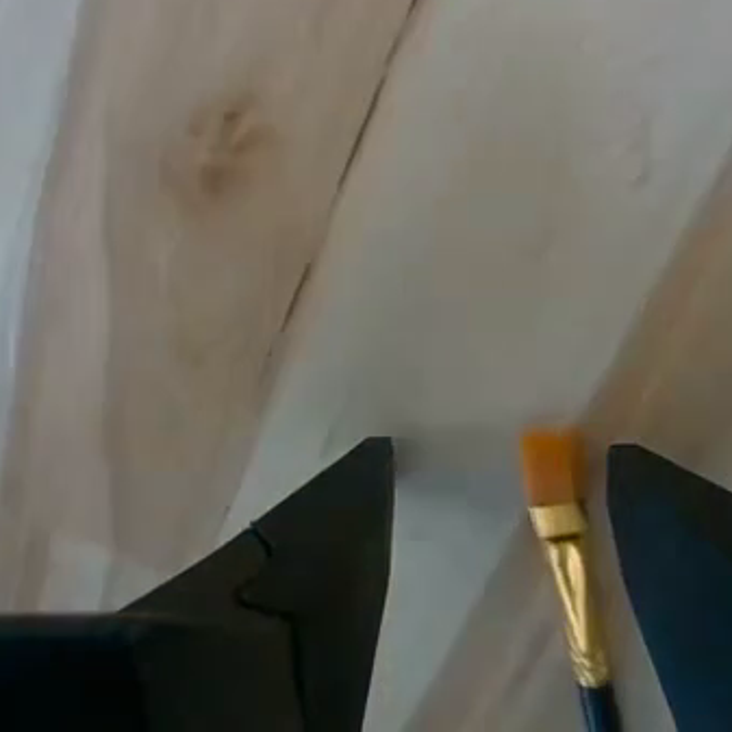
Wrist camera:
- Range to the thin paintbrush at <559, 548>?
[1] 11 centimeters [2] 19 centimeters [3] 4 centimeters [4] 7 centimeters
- 1
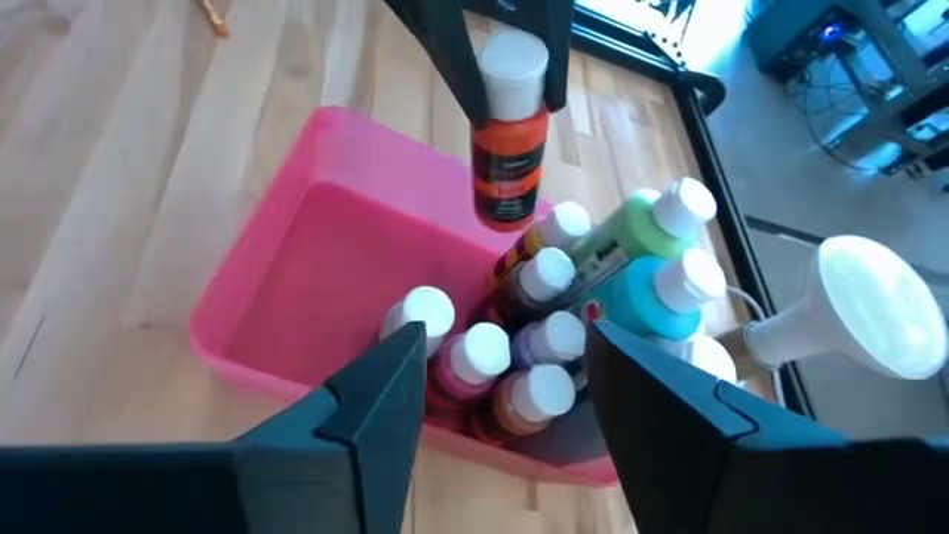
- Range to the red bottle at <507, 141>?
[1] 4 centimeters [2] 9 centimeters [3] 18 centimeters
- 3
